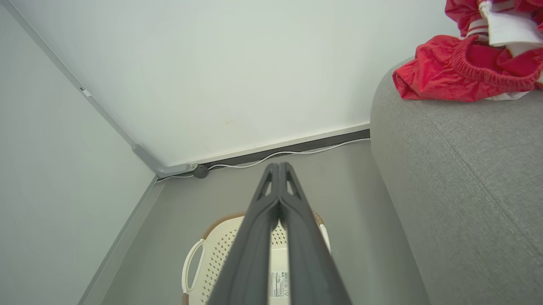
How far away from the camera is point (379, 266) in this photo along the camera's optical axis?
16.29 inches

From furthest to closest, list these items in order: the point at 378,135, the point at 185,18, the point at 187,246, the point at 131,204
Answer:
the point at 131,204
the point at 187,246
the point at 185,18
the point at 378,135

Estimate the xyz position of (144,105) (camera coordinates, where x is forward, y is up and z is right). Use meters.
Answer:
(0.689, 0.151, -0.423)

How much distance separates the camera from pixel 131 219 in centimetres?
70.5

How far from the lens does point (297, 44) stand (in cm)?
54.0

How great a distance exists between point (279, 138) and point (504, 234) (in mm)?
618

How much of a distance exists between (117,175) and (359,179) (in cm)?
77.5

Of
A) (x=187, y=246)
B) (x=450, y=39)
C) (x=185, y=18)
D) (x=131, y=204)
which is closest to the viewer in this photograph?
(x=450, y=39)

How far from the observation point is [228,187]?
749 mm

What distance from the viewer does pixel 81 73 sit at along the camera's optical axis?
61.9 cm

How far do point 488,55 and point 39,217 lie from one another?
2.947 ft

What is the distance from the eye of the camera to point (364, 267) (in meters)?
0.42

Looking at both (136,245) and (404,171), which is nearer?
(404,171)

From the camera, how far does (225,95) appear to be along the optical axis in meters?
0.65

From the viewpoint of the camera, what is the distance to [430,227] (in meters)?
0.25

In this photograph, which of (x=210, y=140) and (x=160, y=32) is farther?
(x=210, y=140)

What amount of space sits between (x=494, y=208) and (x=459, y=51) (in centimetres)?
17.6

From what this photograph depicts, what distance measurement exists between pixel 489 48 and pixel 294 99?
45.3cm

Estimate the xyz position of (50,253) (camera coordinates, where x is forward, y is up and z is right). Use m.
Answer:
(0.481, -0.255, -0.545)

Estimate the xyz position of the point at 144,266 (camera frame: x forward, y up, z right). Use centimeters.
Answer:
(62.2, -35.3, -38.9)

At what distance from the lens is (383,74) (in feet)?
1.88

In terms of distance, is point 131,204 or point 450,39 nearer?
point 450,39

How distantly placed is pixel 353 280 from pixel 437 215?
258 mm
